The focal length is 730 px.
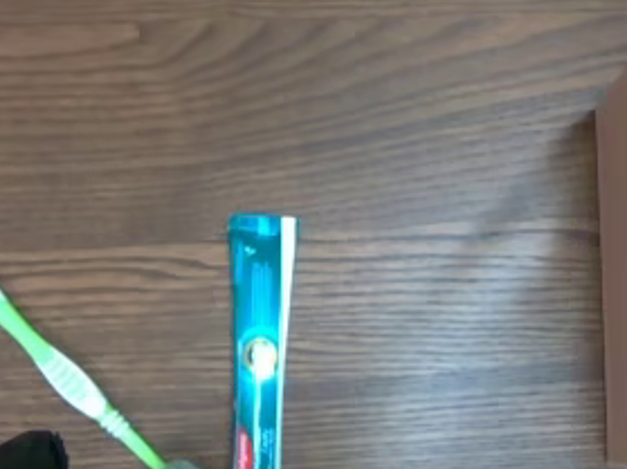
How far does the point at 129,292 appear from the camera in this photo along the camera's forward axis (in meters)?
0.37

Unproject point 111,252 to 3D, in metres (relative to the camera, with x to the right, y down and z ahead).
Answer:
(-0.095, 0.008, 0.372)

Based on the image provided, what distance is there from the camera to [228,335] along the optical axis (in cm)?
35.8

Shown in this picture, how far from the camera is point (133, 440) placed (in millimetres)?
343

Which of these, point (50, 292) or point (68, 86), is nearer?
point (50, 292)

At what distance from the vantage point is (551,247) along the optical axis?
358 mm

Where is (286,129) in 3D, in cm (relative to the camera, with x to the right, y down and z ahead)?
(-1.3, -5.5, 38.3)

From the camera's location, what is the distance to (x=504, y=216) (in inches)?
14.32

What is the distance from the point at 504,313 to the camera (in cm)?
35.1

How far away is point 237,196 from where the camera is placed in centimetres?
37.5

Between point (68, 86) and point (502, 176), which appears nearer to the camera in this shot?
point (502, 176)

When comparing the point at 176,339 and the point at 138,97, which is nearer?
the point at 176,339

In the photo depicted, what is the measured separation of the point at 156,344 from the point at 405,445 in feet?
0.41

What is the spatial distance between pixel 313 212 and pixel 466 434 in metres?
0.13

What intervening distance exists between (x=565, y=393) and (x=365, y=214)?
5.18 inches

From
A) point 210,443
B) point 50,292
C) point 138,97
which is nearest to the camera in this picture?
point 210,443

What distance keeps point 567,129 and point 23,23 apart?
29.3 cm

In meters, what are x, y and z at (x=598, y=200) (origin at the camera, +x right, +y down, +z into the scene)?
(0.148, -0.017, 0.362)

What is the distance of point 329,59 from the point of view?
0.39 metres

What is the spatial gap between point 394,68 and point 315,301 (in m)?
0.13

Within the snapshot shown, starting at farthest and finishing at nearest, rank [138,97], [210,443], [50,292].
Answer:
[138,97] → [50,292] → [210,443]

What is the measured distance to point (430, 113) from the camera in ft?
1.25

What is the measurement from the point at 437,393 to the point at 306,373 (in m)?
0.06
